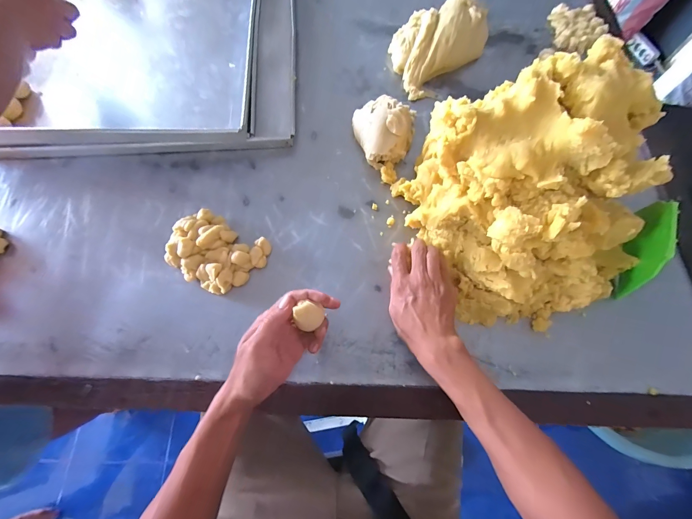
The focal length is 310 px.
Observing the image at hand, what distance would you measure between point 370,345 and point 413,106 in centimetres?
42.2

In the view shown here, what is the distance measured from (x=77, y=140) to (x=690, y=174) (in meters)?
1.406

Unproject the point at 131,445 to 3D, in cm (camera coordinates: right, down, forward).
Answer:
(-75.4, 65.2, 107.9)

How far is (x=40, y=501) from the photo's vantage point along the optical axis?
114.9 cm

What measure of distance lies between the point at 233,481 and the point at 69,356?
0.278 meters

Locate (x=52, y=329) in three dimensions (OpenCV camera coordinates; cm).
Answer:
(-38.9, 9.3, 40.8)

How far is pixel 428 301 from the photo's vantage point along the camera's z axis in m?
0.368

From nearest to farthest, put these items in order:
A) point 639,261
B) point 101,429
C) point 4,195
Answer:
1. point 639,261
2. point 4,195
3. point 101,429

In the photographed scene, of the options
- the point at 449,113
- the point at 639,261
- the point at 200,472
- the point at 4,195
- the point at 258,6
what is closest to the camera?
the point at 200,472

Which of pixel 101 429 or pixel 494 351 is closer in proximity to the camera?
pixel 494 351

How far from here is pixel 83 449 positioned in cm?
100.4

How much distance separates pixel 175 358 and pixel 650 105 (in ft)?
2.049

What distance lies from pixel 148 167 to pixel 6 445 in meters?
0.539

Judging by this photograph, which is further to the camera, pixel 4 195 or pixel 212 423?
pixel 4 195

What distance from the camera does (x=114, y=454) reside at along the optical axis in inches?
41.44

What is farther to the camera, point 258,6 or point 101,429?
point 101,429

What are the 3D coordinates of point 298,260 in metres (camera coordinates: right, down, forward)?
(-0.068, 0.002, 0.446)

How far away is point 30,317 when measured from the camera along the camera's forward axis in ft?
1.358

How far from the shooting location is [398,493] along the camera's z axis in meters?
0.424

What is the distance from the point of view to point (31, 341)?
1.327 ft

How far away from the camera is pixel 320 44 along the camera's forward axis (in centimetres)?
58.2

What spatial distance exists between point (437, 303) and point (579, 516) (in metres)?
0.213

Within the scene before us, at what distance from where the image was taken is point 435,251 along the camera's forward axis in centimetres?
39.7
